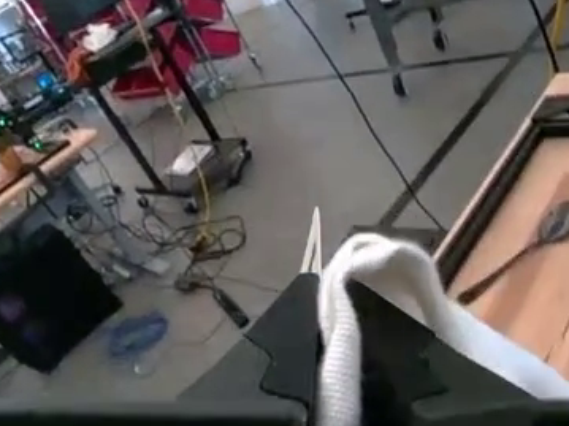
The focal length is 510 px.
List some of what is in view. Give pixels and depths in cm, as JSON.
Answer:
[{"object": "spoon", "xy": [525, 246], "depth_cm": 57.0}]

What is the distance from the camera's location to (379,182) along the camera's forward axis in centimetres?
231.8

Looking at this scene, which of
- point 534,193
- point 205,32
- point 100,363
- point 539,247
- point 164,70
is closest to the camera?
point 539,247

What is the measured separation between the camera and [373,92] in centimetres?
313.8

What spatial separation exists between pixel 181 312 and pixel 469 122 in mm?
1570

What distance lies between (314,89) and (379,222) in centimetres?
181.1

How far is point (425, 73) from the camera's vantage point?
3.035m

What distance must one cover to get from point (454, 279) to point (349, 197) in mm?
1765

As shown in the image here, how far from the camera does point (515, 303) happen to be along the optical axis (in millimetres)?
519

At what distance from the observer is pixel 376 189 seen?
229.6cm

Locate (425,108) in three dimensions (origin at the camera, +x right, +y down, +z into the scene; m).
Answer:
(0.740, -0.550, 2.691)

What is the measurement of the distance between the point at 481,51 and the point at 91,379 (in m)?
2.649

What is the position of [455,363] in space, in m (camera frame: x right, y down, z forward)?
(0.022, 0.019, 0.065)

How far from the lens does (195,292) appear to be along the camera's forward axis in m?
2.289

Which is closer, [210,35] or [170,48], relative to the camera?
[170,48]

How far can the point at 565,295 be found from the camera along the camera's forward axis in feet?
1.637

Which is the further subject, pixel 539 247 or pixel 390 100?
pixel 390 100

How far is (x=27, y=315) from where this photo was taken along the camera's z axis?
88.14 inches
